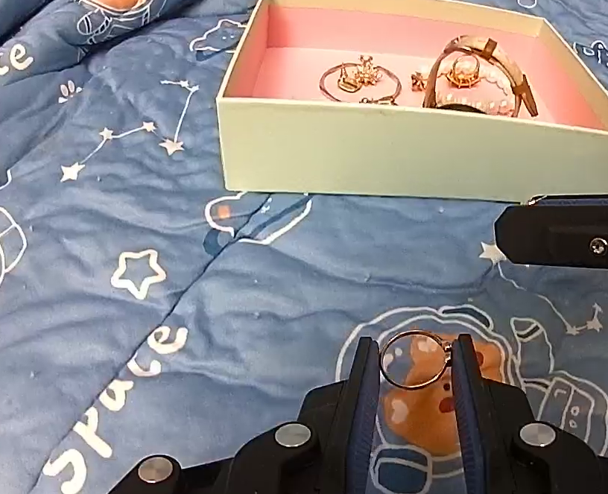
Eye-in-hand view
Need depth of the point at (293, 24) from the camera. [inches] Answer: 11.3
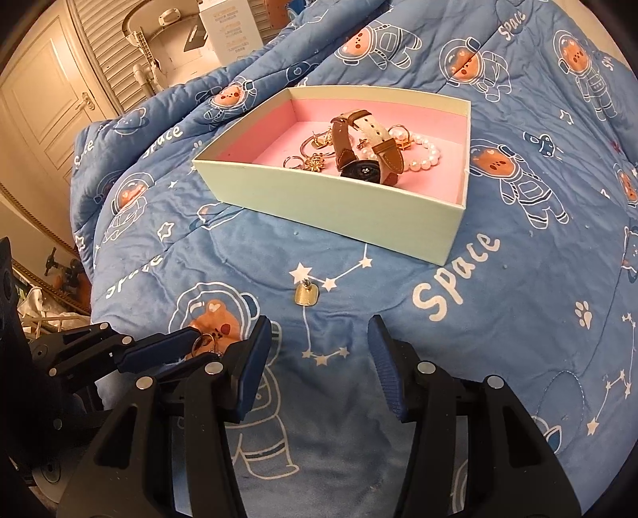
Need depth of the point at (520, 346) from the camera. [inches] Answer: 3.7
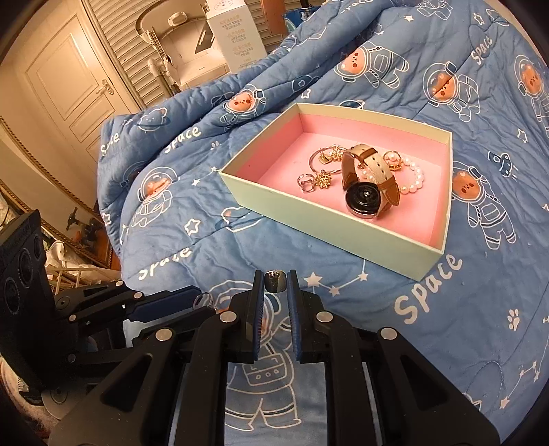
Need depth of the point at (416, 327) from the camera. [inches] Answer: 4.4
